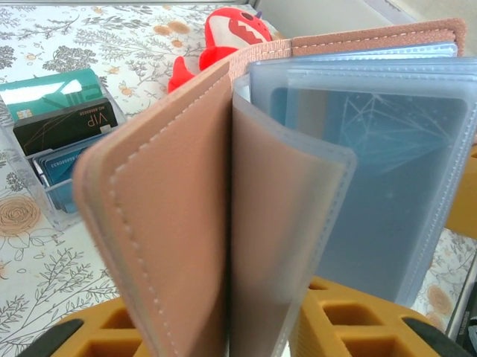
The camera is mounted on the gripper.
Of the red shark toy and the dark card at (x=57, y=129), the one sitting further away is the red shark toy.
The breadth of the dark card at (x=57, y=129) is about 0.032 m.
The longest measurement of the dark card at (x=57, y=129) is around 0.088 m.
